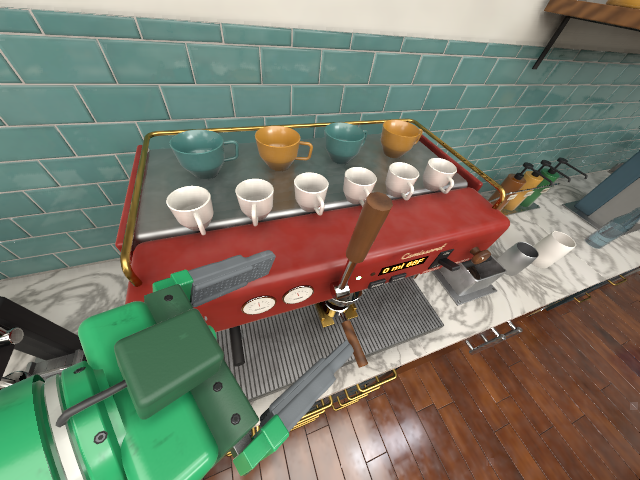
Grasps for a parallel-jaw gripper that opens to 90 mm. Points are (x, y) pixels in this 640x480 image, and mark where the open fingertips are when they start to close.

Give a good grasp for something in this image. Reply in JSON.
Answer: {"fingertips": [[236, 215], [277, 197]]}

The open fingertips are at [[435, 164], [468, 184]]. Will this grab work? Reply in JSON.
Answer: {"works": false, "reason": "misses"}

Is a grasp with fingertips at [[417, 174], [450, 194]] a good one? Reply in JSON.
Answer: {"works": true}

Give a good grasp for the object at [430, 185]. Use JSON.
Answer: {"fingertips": [[419, 180], [456, 184]]}

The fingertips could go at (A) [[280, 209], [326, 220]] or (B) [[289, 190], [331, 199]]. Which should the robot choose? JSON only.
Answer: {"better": "B", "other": "slips"}

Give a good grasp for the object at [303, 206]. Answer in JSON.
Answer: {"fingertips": [[287, 195], [332, 200]]}

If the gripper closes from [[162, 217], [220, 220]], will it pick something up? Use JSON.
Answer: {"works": true}

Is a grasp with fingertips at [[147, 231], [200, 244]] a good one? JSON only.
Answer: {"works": false, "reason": "misses"}

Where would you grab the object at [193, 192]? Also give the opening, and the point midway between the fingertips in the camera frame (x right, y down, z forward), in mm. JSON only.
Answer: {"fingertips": [[167, 212], [219, 217]], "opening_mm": 83, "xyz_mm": [-205, -41, 385]}

